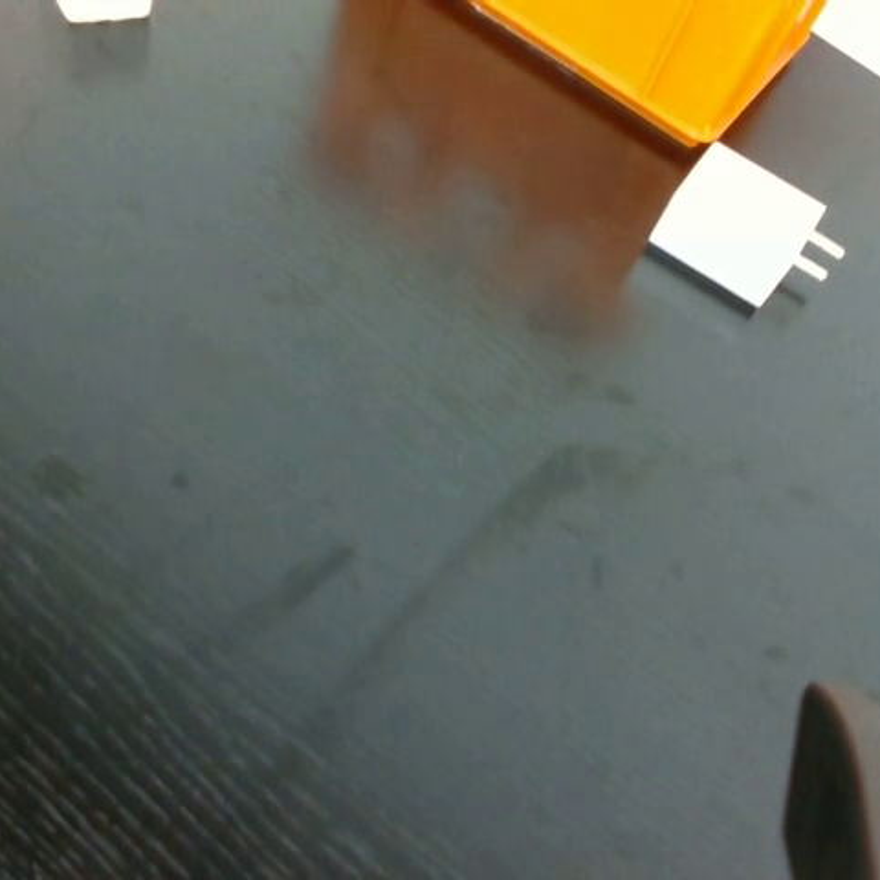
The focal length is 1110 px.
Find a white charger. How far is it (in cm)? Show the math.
Pixel: (737, 224)
Edges: (719, 287), (785, 183)
Span in the image = √((785 − 719)² + (287 − 183)²) = 123 px
Physical span ≈ 4.8 cm
Depth = focal length × physical span / span in the image = 1110 × 4.8 / 123 = 43.3 cm
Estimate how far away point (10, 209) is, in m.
0.373
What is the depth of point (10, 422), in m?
0.328
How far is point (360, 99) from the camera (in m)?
0.458
